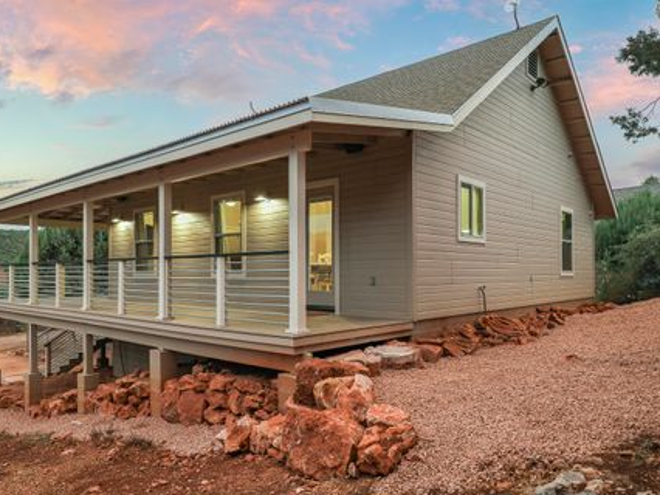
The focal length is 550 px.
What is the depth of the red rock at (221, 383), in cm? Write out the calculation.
Endpoints: (207, 389), (235, 376)
Physical size ≈ 40.8 cm
Size in pixels = sqrt((235 - 207)^2 + (389 - 376)^2) = 31 px
Distance = focal length * physical size / size in pixels = 550 * 40.8 / 31 = 723.9 cm
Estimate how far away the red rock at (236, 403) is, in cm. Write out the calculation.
Endpoints: (234, 388), (235, 415)
Physical size ≈ 33.4 cm
Size in pixels = sqrt((235 - 234)^2 + (415 - 388)^2) = 27 px
Distance = focal length * physical size / size in pixels = 550 * 33.4 / 27 = 680.4 cm
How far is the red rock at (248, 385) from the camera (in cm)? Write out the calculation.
Endpoints: (233, 384), (263, 387)
Physical size ≈ 39.0 cm
Size in pixels = sqrt((263 - 233)^2 + (387 - 384)^2) = 30 px
Distance = focal length * physical size / size in pixels = 550 * 39.0 / 30 = 715.0 cm
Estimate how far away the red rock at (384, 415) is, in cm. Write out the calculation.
Endpoints: (365, 414), (409, 415)
Physical size ≈ 37.0 cm
Size in pixels = sqrt((409 - 365)^2 + (415 - 414)^2) = 44 px
Distance = focal length * physical size / size in pixels = 550 * 37.0 / 44 = 462.5 cm
